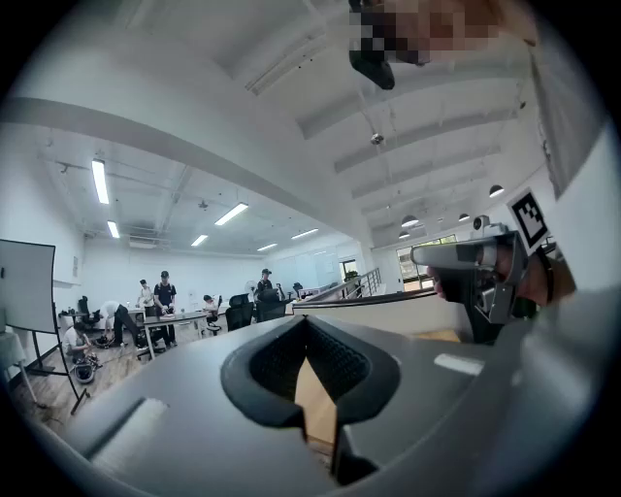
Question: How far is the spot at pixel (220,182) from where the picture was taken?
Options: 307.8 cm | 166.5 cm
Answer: 307.8 cm

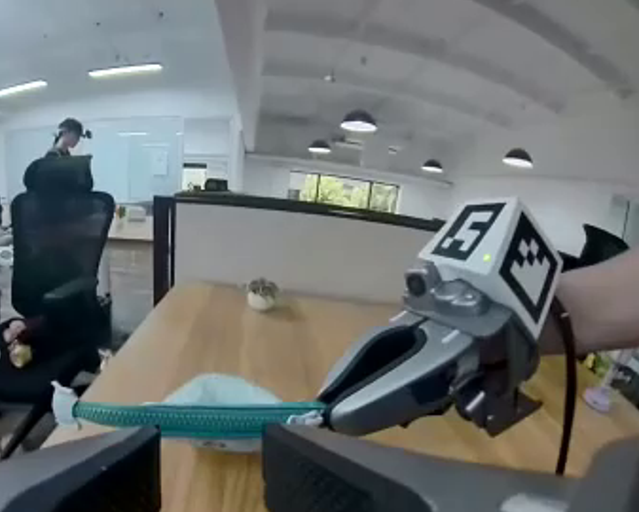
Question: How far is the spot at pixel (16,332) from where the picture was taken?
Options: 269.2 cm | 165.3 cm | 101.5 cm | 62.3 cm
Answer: 62.3 cm

